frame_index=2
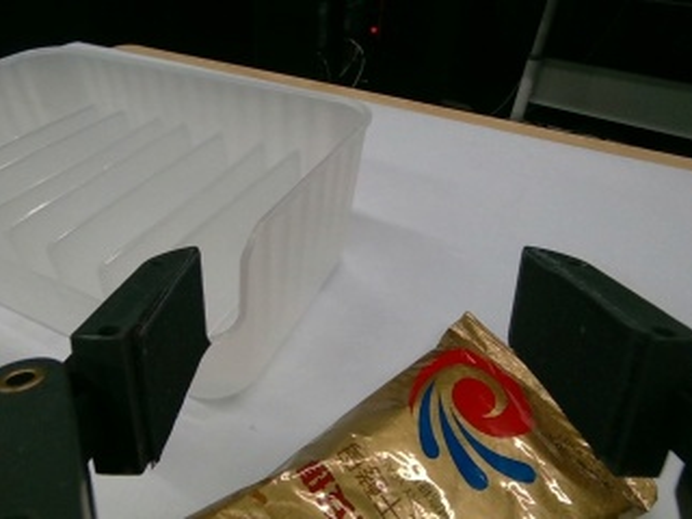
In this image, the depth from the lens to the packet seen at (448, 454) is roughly one hundred sixty-five millimetres.
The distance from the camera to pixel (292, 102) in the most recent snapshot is two hundred fifty-one millimetres.
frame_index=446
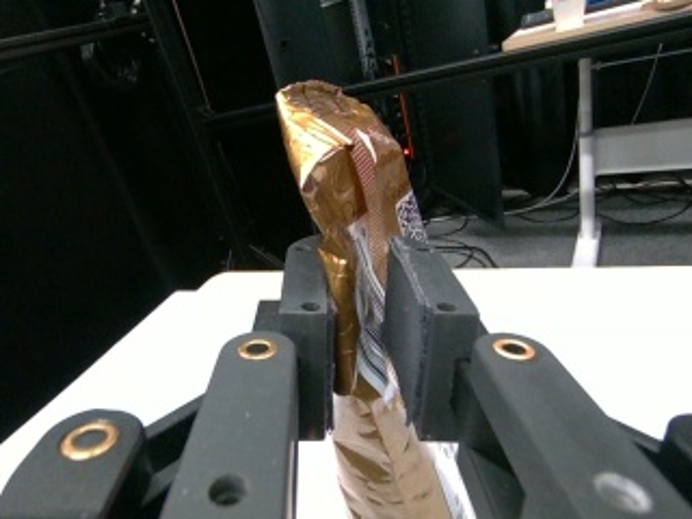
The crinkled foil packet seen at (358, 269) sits ninety-six millimetres from the camera.
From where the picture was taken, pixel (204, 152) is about one thousand three hundred seventy-nine millimetres away.
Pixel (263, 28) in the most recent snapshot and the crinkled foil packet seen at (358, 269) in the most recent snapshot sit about one thousand two hundred ninety-seven millimetres from each other.
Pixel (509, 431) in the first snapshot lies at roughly one hundred seventy-five millimetres from the camera.
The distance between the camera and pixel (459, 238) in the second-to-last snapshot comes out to three hundred nine millimetres.
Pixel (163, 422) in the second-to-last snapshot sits seventy-five millimetres from the camera.
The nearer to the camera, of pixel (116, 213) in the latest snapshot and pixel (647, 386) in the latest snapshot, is pixel (647, 386) in the latest snapshot.
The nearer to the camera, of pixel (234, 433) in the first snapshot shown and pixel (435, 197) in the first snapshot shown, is pixel (234, 433) in the first snapshot shown.
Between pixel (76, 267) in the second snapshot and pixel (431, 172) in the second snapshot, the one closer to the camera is pixel (76, 267) in the second snapshot.
